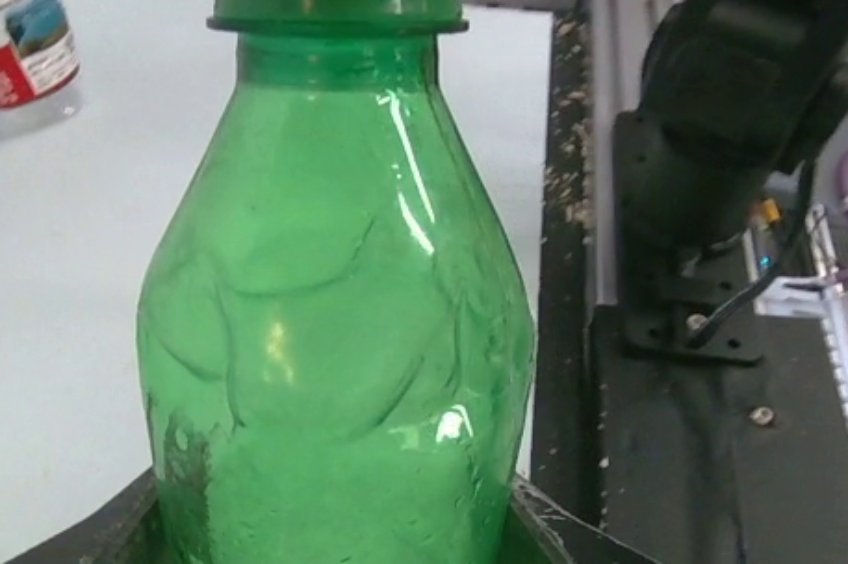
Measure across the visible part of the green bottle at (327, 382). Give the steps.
Physical span: about 6.0 cm
Edge pixels: (143, 382), (529, 382)
Span in pixels = 529 - 143 = 386 px
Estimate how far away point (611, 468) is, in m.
0.341
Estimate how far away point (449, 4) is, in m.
0.094
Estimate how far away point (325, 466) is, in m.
0.099
